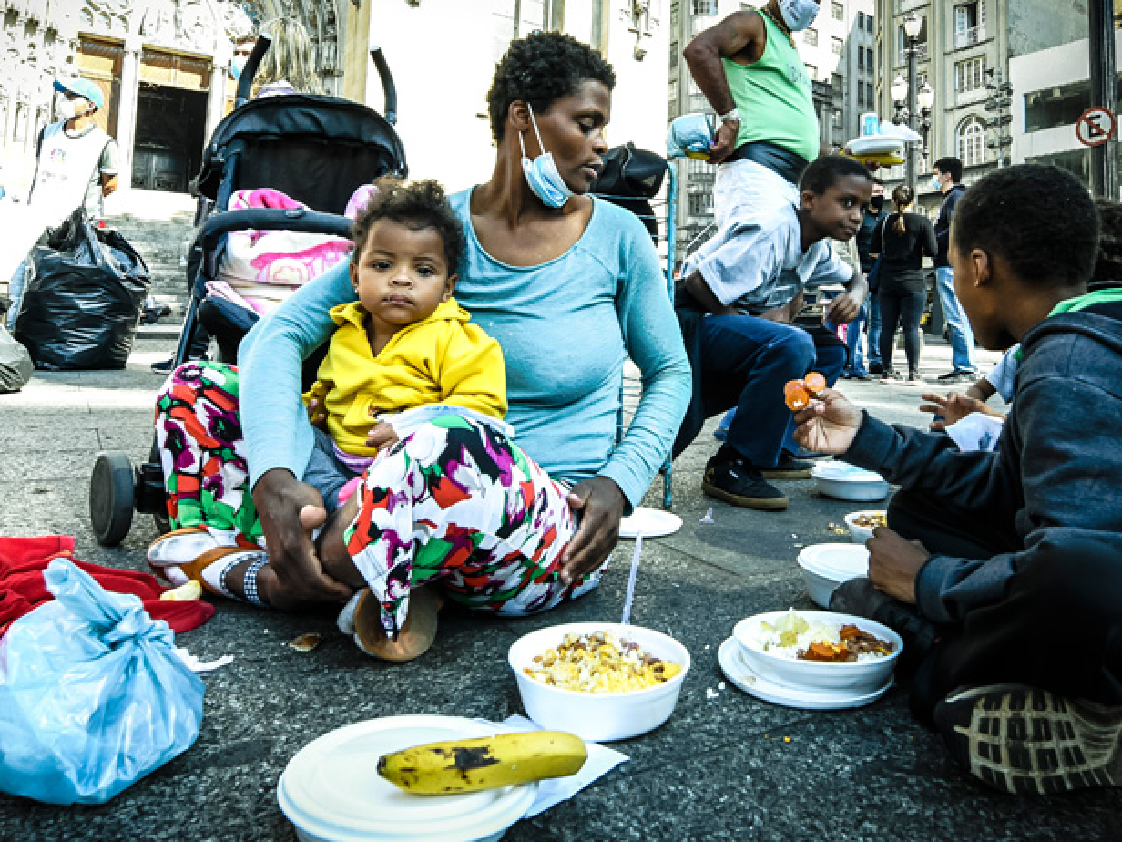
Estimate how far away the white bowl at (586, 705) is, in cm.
121.8
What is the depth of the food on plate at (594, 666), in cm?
133.3
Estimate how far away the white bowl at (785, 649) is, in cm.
136.9
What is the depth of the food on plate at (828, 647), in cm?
148.9
